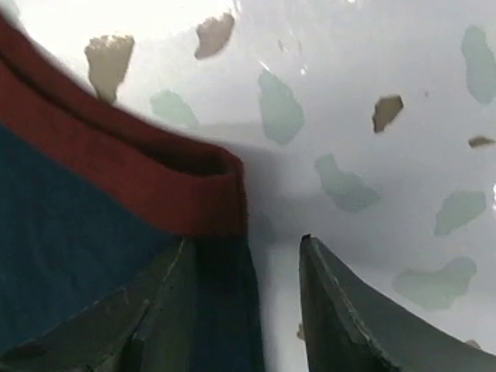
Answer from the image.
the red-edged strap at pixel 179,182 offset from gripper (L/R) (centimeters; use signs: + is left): +2
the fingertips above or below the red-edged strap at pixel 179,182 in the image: below
